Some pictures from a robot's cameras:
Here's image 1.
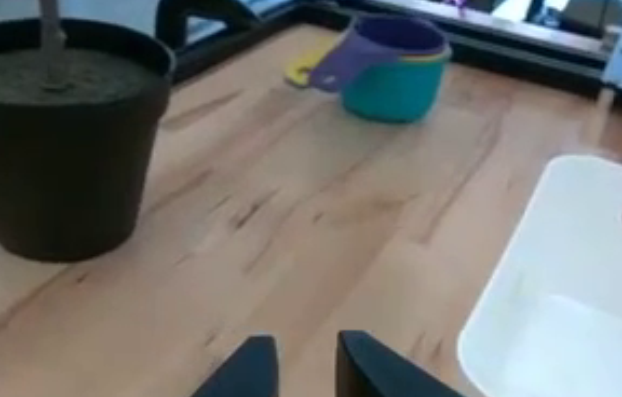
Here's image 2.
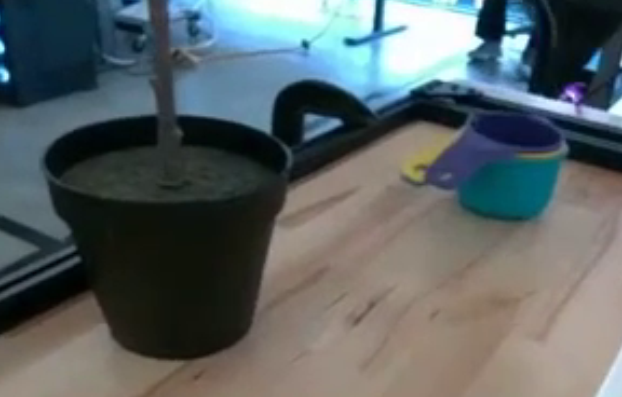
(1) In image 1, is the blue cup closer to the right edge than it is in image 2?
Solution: no
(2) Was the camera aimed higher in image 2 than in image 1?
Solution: yes
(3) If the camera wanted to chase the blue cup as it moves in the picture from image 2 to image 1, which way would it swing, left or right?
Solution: left
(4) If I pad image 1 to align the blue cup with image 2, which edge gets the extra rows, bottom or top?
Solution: top
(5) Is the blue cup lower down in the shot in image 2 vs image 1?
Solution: yes
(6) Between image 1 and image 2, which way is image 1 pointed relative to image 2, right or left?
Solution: right
